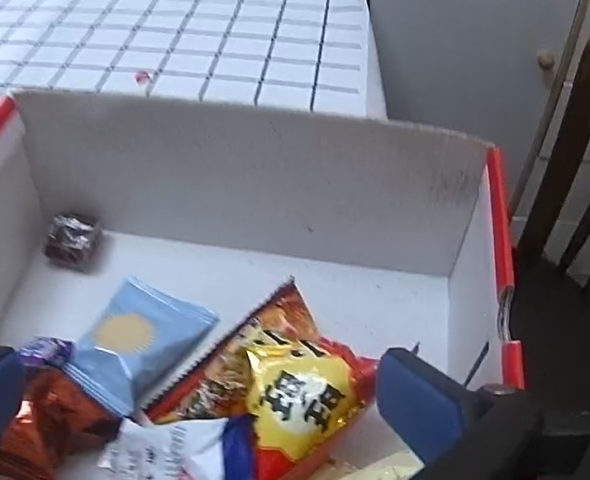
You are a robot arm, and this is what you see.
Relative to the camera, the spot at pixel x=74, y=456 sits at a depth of 11.1 in.
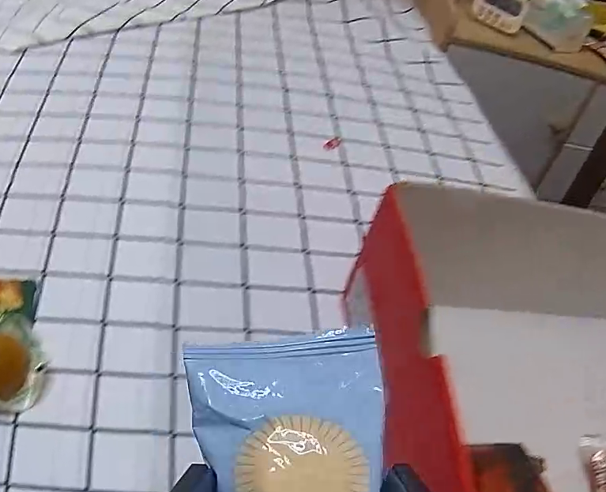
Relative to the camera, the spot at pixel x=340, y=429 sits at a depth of 5.8 in.
